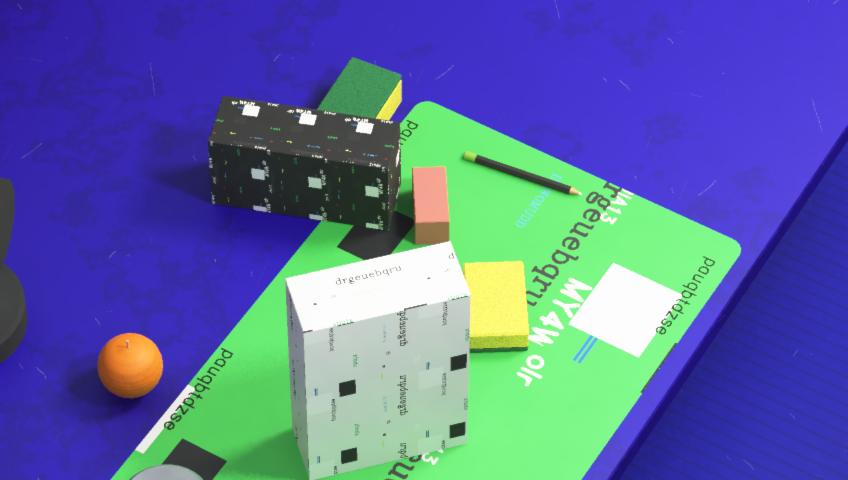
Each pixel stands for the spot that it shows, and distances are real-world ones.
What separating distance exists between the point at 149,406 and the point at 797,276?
1.195m

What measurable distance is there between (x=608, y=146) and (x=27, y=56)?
1.986 ft

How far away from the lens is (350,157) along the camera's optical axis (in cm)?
320.8

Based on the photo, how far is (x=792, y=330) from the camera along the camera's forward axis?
403.3 centimetres

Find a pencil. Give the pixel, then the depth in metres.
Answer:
(520, 173), 3.310 metres

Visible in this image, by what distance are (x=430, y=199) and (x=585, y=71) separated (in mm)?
259

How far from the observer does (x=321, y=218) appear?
3277mm

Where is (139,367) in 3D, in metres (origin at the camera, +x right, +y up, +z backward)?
(-0.266, -0.119, -3.104)

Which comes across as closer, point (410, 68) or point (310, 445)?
point (310, 445)

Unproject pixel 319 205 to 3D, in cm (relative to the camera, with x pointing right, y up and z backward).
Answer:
(-10.2, 3.4, -326.2)

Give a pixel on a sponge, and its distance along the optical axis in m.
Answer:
(497,306), 3.177 m

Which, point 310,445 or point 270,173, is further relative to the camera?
point 270,173

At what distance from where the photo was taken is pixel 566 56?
3.421m

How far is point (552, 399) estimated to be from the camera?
10.311 ft

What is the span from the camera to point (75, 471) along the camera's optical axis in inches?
121.65

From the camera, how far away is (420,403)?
3.039 m

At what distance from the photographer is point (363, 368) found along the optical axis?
2.973 m

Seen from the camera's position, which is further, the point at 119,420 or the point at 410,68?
the point at 410,68

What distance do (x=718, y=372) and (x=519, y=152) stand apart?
74.6cm
